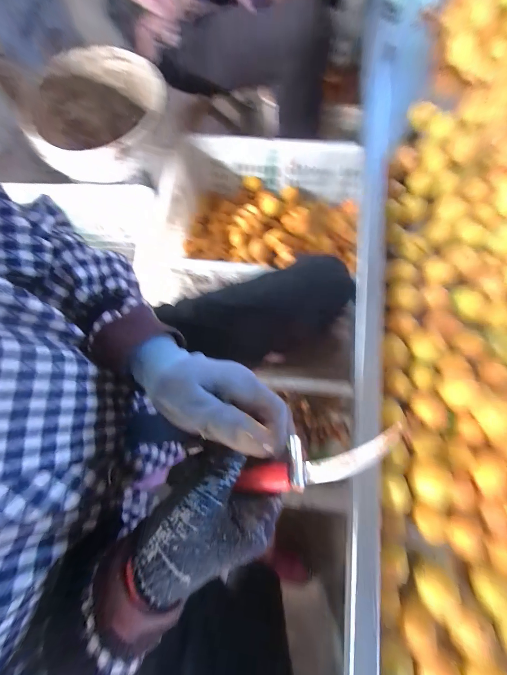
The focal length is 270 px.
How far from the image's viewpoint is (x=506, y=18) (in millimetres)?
472

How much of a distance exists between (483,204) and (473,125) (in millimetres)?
145

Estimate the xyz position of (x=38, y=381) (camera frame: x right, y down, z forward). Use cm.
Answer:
(-14.4, 3.0, 17.7)

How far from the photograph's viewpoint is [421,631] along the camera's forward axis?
0.267 meters

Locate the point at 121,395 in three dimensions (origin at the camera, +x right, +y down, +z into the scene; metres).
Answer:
(-0.119, 0.052, 0.239)

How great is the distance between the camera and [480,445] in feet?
1.010

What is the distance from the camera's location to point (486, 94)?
1.472ft

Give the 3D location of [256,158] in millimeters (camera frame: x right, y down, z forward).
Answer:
(8, -463, 684)

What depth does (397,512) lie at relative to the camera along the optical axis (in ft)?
0.944

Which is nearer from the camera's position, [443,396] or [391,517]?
[391,517]

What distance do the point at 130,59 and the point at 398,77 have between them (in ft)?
2.060

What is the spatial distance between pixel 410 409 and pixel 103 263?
372 mm

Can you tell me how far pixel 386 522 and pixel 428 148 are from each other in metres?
0.530

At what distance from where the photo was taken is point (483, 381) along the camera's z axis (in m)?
0.320

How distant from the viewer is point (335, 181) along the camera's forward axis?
717 mm

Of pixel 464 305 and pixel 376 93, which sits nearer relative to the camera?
pixel 464 305

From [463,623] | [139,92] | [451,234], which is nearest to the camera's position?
[463,623]

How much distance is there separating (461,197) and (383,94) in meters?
0.453

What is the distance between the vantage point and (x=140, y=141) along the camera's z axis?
564mm

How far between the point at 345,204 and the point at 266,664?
0.949 metres

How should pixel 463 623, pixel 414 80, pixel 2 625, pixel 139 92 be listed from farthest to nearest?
pixel 139 92, pixel 414 80, pixel 463 623, pixel 2 625

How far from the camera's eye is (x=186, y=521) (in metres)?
0.164

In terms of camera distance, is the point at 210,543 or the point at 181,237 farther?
the point at 181,237
